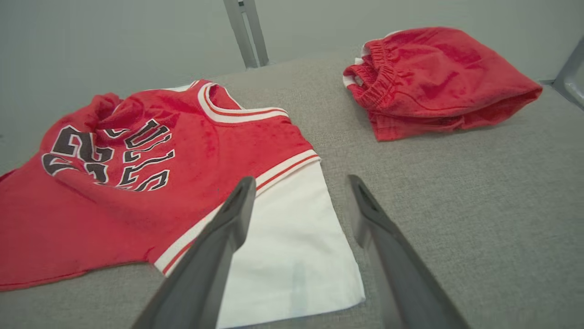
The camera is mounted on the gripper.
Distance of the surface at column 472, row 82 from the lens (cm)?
21.8 centimeters
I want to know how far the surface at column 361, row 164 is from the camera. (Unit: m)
0.214 meters
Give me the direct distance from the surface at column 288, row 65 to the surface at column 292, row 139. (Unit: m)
0.222 meters
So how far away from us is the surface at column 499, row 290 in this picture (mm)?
141 millimeters
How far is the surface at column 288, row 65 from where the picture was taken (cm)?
39.6 centimeters
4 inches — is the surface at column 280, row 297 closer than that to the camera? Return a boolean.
False
